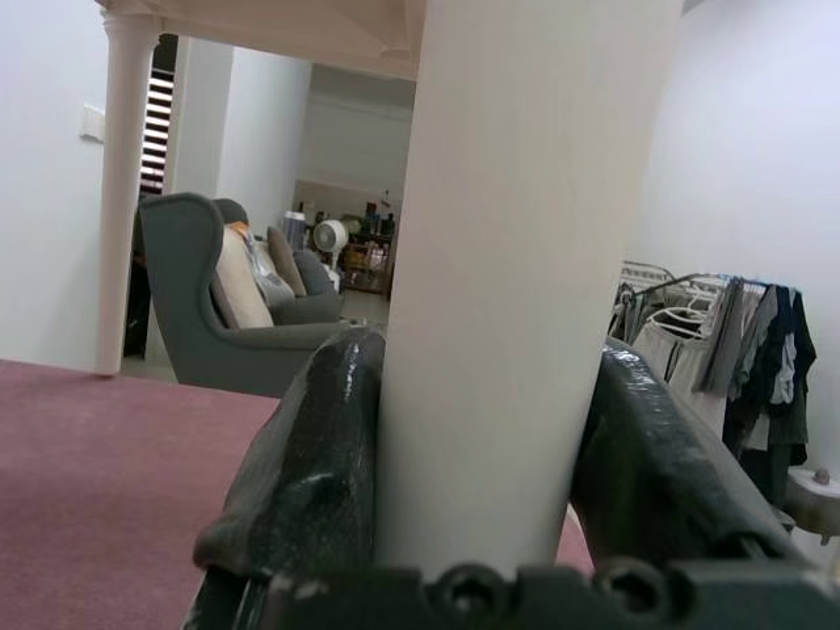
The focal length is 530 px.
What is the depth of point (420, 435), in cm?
7.1
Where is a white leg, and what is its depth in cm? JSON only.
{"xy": [538, 91], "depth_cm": 6.1}
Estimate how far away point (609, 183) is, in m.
0.065
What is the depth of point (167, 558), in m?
0.340
